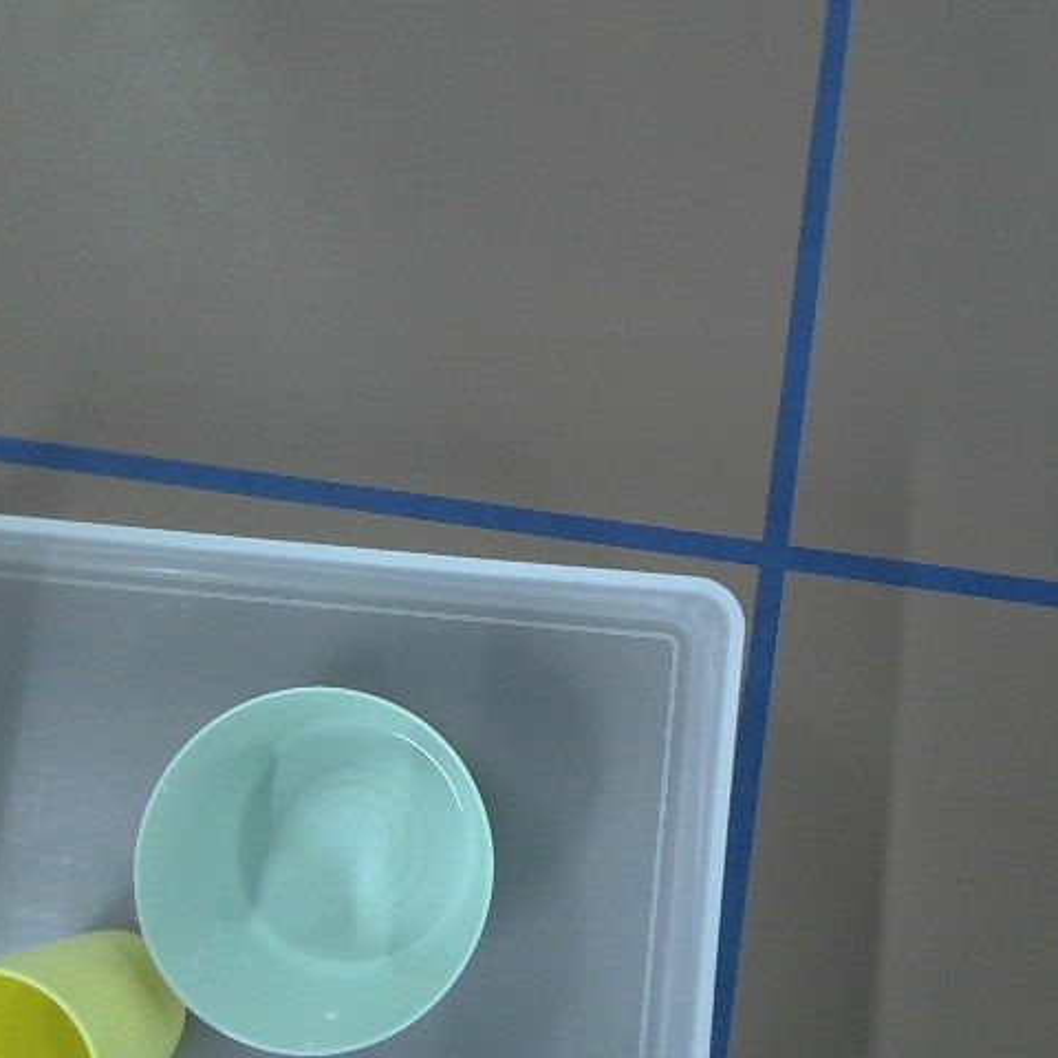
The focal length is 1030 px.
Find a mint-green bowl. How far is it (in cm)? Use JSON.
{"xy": [316, 867], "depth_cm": 38.2}
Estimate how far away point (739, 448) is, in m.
0.404
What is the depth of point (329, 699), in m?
0.355
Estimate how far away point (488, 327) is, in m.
0.408
